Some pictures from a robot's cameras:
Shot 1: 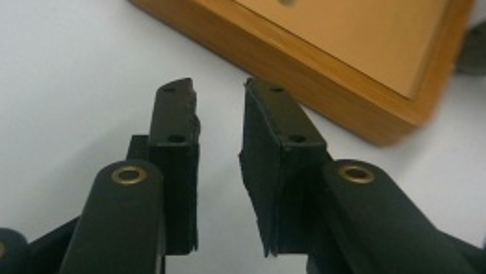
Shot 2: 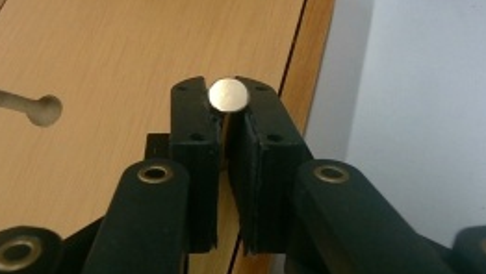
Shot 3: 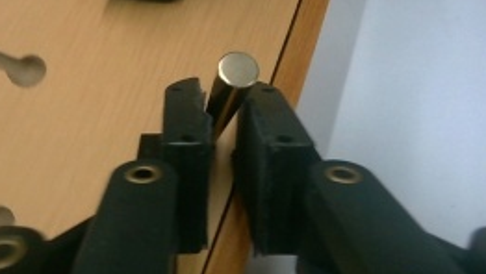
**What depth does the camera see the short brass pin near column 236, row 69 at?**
97 millimetres.

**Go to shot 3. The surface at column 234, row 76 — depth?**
95 millimetres.

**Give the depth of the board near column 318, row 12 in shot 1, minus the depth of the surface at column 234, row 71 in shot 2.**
23 millimetres.

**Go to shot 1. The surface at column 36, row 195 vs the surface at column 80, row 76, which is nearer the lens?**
The surface at column 36, row 195.

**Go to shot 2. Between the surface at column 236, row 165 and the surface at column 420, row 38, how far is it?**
88 millimetres.

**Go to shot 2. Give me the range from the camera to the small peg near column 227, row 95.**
98 millimetres.

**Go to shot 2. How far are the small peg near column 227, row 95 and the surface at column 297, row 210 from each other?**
34 millimetres.

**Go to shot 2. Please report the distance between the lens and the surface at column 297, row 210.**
79 millimetres.

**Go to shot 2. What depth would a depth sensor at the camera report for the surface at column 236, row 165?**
98 millimetres.

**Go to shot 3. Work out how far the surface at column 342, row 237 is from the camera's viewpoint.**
63 millimetres.

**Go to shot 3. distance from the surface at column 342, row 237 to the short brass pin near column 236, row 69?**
49 millimetres.

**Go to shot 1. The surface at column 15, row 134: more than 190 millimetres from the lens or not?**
No.

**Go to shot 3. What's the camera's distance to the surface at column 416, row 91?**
141 millimetres.

